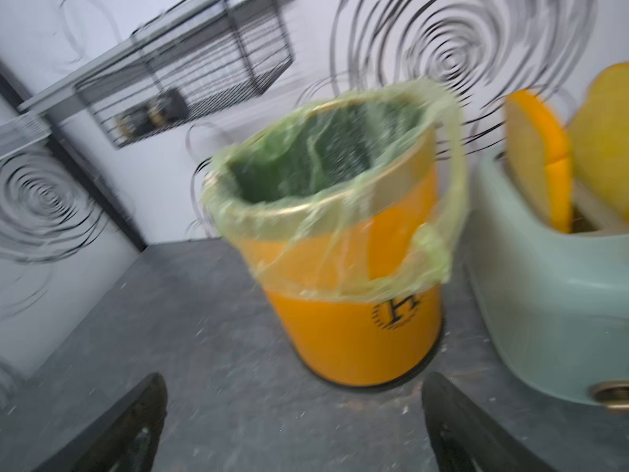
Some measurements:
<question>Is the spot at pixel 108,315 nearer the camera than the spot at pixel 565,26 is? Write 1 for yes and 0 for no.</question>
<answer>0</answer>
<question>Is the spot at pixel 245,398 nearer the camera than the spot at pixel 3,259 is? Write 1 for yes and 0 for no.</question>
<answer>1</answer>
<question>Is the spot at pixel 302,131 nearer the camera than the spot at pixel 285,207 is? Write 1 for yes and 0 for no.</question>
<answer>0</answer>
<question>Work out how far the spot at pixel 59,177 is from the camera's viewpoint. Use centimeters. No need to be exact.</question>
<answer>Approximately 65 centimetres.</answer>
